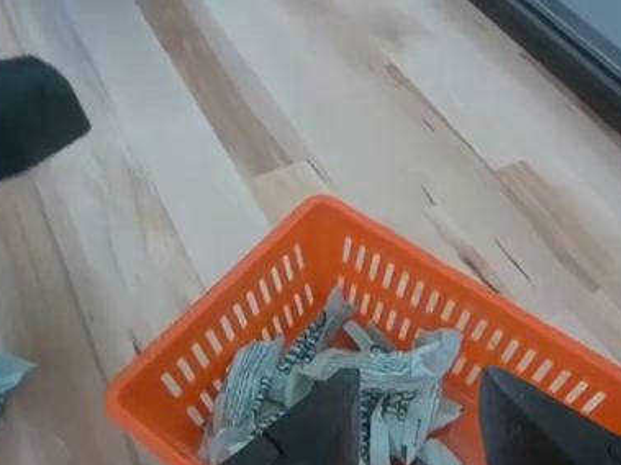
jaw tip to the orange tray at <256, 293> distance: 11.0 centimeters
